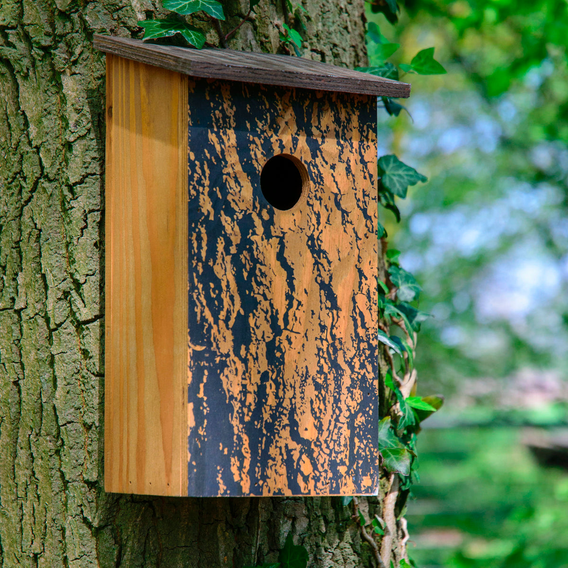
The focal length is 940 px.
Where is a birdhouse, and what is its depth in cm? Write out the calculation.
Position in the image: (241, 274)
Edge pixels: (234, 53), (247, 492)
Size in pixels = sqrt((247 - 234)^2 + (492 - 53)^2) = 439 px
True size ≈ 24.3 cm
Distance = focal length * true size / size in pixels = 940 * 24.3 / 439 = 52.0 cm
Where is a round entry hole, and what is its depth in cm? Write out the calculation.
Position in the image: (283, 181)
Edge pixels: (280, 209), (286, 154)
Size in pixels = sqrt((286 - 280)^2 + (209 - 154)^2) = 55 px
True size ≈ 3.5 cm
Distance = focal length * true size / size in pixels = 940 * 3.5 / 55 = 59.8 cm
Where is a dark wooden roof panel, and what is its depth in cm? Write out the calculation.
Position in the image: (252, 67)
Edge pixels: (93, 42), (409, 90)
Size in pixels = sqrt((409 - 93)^2 + (90 - 42)^2) = 320 px
True size ≈ 17.8 cm
Distance = focal length * true size / size in pixels = 940 * 17.8 / 320 = 52.3 cm
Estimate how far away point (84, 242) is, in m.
0.572
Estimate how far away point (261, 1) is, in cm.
63.1
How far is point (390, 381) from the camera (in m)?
0.660
